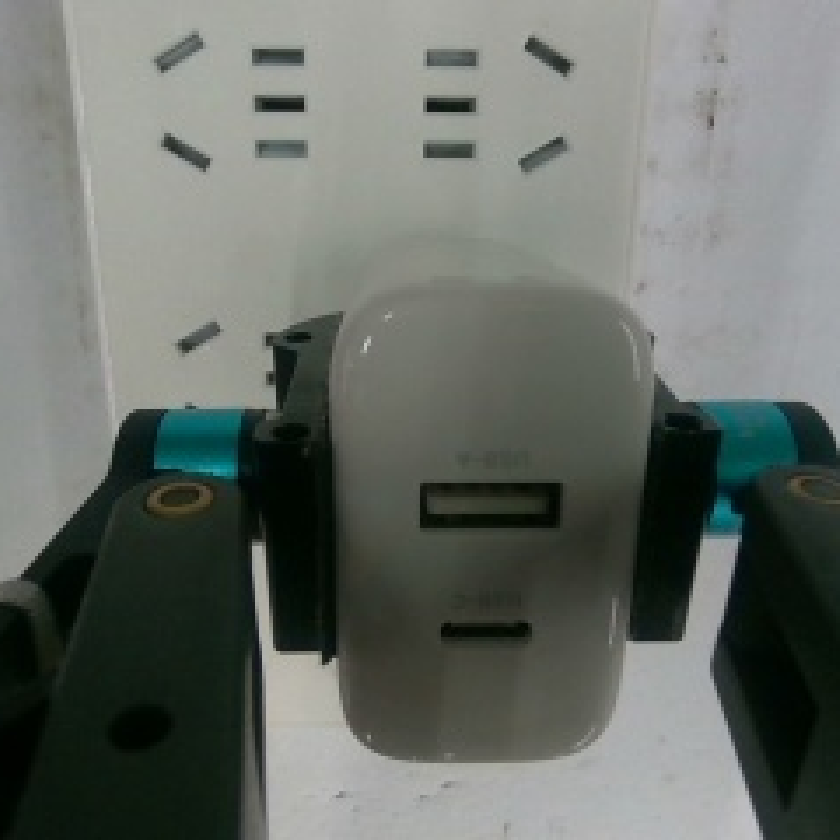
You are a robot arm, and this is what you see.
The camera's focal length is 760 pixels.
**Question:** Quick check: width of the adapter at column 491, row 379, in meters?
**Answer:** 0.032

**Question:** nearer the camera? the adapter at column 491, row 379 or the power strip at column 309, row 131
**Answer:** adapter

